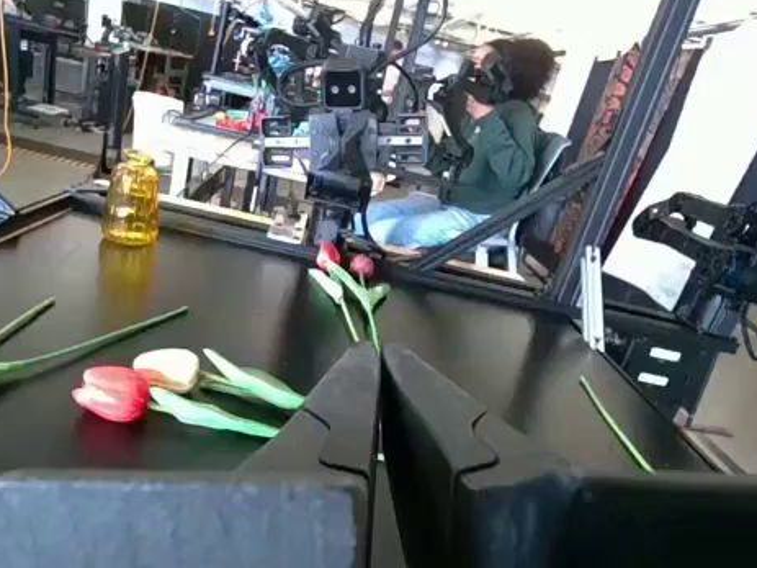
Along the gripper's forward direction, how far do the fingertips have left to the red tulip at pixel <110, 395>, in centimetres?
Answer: 20.1 cm
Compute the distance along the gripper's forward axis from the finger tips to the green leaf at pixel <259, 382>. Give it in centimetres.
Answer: 24.7 cm
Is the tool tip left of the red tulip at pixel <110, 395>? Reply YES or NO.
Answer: NO
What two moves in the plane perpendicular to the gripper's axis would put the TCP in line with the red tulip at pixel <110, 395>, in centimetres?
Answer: Left 15.7 cm, down 13.4 cm
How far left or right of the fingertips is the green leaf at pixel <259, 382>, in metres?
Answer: Left 0.066 m
